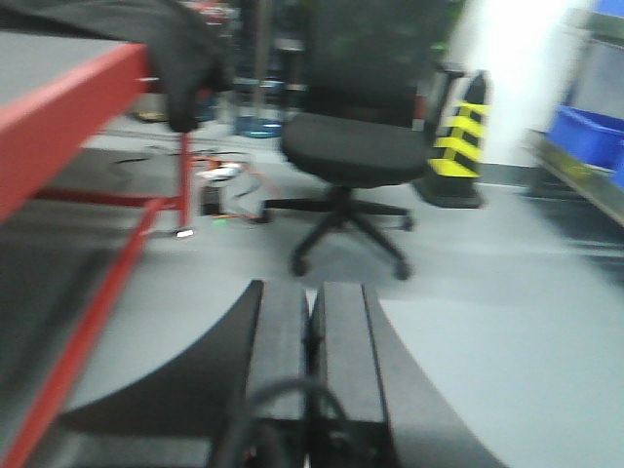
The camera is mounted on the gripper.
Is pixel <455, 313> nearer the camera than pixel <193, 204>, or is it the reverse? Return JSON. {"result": "pixel <455, 313>"}
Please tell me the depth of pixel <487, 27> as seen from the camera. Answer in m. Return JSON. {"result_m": 2.45}
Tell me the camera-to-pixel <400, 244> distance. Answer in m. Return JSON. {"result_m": 1.95}
